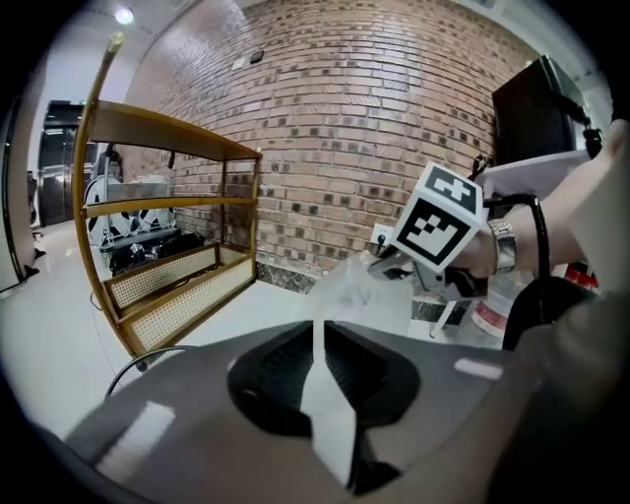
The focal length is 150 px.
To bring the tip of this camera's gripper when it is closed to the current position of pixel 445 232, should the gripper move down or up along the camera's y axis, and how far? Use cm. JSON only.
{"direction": "up", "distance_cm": 6.8}

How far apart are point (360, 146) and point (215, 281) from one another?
816 millimetres

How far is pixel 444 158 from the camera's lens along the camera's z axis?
0.472 metres

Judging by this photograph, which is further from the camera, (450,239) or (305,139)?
(305,139)

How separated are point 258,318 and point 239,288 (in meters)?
0.194

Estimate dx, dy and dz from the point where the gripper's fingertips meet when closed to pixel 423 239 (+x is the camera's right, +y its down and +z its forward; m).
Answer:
(0.090, -0.063, 0.012)

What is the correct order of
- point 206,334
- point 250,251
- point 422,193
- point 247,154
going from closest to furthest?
point 422,193 → point 206,334 → point 247,154 → point 250,251

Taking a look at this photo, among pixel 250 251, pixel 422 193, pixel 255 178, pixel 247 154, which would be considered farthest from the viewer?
pixel 250 251

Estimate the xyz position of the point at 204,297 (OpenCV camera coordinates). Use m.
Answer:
(-0.427, 0.179, 0.458)

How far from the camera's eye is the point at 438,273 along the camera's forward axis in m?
0.133

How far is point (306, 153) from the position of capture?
1.999 feet

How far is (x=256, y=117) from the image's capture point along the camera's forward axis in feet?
1.981

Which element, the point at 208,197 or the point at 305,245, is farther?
the point at 305,245

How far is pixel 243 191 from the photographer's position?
73.5cm

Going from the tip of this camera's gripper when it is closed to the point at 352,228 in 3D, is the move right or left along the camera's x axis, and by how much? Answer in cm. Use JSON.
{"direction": "right", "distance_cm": 14.4}

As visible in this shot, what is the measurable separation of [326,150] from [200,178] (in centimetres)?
85.5

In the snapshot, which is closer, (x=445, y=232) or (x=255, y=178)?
(x=445, y=232)

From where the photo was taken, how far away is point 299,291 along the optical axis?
79.1 centimetres

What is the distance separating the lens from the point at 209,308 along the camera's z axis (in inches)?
19.03

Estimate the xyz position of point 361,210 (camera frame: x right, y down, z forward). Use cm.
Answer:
(18.6, -17.4, 62.4)

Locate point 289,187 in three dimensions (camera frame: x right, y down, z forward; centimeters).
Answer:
(-14.0, -29.8, 67.1)

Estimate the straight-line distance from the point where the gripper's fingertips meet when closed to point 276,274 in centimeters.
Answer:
73.5

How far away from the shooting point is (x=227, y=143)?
0.407m

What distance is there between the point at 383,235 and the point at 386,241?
3.0 centimetres

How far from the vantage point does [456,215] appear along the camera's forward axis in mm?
92

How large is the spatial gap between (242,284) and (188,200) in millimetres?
471

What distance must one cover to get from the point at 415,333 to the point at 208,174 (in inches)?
58.23
